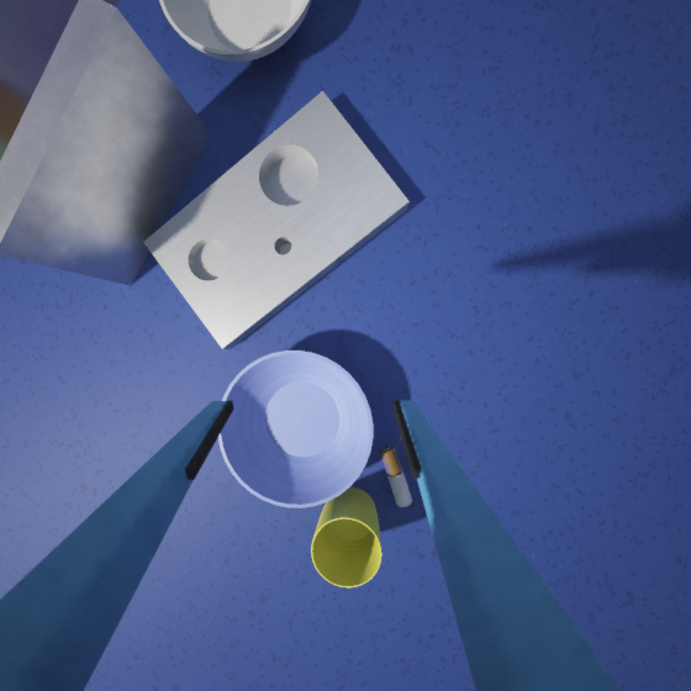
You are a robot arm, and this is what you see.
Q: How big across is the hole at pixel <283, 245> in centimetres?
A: 1.5 centimeters
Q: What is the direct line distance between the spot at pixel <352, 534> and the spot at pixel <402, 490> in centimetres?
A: 6.6 centimeters
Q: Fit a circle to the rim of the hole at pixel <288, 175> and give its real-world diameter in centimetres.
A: 5.2 centimeters
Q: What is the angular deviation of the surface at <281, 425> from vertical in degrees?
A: 90 deg
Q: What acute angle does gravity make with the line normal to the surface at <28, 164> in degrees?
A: 0 deg
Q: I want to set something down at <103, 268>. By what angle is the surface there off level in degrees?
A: 90 deg
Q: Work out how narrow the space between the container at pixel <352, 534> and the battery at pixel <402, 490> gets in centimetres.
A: 1.9 centimeters
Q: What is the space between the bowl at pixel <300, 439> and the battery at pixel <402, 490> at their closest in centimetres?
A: 2.2 centimeters
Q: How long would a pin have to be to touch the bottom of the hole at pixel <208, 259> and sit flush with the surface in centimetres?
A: 0.9 centimeters
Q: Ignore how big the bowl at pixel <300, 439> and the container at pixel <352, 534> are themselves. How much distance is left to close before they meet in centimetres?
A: 0.6 centimeters
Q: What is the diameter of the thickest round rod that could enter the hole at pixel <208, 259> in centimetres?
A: 3.7 centimeters
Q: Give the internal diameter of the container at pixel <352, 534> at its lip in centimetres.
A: 5.1 centimeters
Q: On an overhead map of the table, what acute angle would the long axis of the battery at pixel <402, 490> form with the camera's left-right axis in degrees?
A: 72 deg
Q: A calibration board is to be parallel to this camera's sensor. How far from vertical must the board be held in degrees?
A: 86 deg
